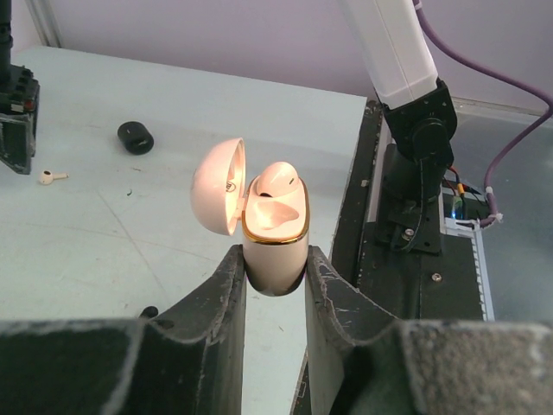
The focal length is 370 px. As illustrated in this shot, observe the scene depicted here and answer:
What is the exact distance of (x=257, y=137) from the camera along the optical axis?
1.828 ft

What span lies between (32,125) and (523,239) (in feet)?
1.808

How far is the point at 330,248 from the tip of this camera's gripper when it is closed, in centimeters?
25.9

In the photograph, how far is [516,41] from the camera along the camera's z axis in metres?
0.591

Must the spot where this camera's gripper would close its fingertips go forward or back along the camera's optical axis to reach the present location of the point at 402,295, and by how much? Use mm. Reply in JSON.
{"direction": "forward", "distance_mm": 205}

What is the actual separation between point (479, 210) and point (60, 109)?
2.076ft

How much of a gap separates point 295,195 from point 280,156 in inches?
15.64

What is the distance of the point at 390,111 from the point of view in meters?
0.353

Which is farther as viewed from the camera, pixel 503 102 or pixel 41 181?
pixel 503 102

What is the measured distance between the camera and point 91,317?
1.089 ft

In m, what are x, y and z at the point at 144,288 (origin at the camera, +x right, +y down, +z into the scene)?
(-0.125, 0.077, 0.356)

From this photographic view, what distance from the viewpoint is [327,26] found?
2.155ft

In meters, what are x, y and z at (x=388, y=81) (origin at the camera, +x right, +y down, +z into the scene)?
(0.102, -0.114, 0.334)

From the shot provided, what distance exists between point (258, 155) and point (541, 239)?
0.362 meters

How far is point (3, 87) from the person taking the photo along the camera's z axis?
14.26 inches

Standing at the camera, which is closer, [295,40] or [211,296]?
[211,296]

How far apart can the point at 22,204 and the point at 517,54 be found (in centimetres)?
75.6

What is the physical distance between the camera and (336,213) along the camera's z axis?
0.440 metres

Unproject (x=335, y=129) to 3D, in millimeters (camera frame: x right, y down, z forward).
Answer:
(94, -123, 583)

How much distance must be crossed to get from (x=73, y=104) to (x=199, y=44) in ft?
0.888

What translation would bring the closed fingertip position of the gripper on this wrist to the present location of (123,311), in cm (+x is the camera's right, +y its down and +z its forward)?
(-14.0, 7.6, 18.7)

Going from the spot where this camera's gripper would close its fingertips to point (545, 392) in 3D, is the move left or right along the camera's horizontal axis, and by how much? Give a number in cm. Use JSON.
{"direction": "right", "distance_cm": 2.1}

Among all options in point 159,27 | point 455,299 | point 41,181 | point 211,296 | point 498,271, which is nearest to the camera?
point 211,296

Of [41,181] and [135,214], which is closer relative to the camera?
[135,214]

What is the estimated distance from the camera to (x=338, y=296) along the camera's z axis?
0.092m

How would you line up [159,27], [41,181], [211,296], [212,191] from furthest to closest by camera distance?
[159,27], [41,181], [212,191], [211,296]

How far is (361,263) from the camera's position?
1.254ft
